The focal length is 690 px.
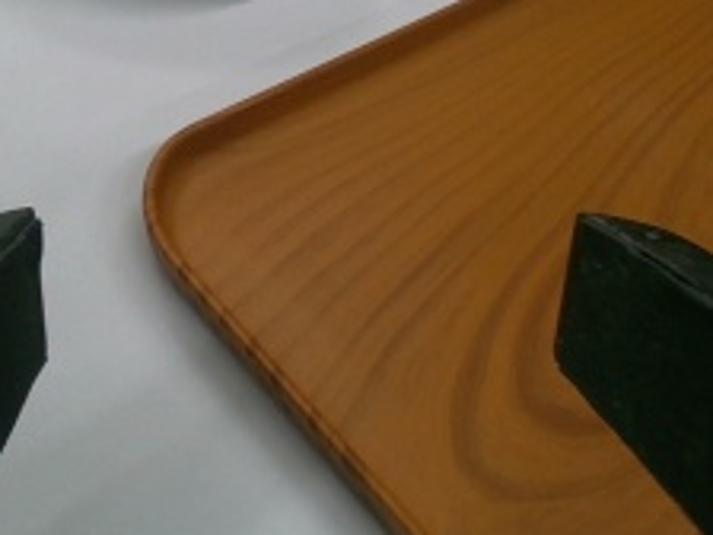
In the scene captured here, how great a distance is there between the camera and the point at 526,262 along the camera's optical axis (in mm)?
219

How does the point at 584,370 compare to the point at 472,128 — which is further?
the point at 472,128

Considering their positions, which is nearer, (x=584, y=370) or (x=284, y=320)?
(x=584, y=370)

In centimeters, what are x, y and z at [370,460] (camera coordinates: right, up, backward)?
(0.3, -4.5, -16.5)

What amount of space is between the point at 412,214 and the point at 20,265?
144mm

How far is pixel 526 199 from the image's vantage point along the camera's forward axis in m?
0.235

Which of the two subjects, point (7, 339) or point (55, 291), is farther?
point (55, 291)

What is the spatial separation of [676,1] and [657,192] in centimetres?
14.2

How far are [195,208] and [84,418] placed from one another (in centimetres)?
6.6

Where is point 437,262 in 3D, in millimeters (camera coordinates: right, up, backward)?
(22, 2, -207)

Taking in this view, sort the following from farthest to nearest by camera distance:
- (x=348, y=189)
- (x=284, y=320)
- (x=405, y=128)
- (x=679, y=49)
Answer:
(x=679, y=49), (x=405, y=128), (x=348, y=189), (x=284, y=320)

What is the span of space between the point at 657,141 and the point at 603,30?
66mm

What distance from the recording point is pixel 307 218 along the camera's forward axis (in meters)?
0.200

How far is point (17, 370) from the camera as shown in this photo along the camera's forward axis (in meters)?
0.085

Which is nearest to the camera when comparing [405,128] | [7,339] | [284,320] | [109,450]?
[7,339]

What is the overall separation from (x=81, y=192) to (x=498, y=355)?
0.123 m

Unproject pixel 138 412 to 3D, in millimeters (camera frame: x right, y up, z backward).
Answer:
(-51, -34, -156)

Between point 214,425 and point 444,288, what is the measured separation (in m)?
0.077

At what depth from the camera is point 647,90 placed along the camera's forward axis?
0.972ft

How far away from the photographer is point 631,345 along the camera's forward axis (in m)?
0.093

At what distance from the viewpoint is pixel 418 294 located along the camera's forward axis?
19.8 centimetres

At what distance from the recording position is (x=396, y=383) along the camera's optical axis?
0.180 m

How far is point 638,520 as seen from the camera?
7.14 inches
